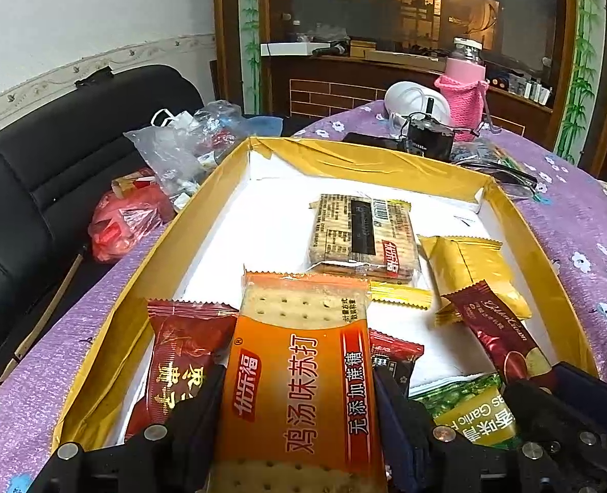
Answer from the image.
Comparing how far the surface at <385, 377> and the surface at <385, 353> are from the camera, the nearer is the surface at <385, 377>.
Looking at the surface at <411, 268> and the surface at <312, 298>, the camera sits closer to the surface at <312, 298>.
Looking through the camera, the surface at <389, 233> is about 20.2cm away.
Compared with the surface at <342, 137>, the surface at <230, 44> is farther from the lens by 89.7cm.
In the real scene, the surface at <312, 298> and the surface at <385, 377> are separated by 4.7cm, point to point.
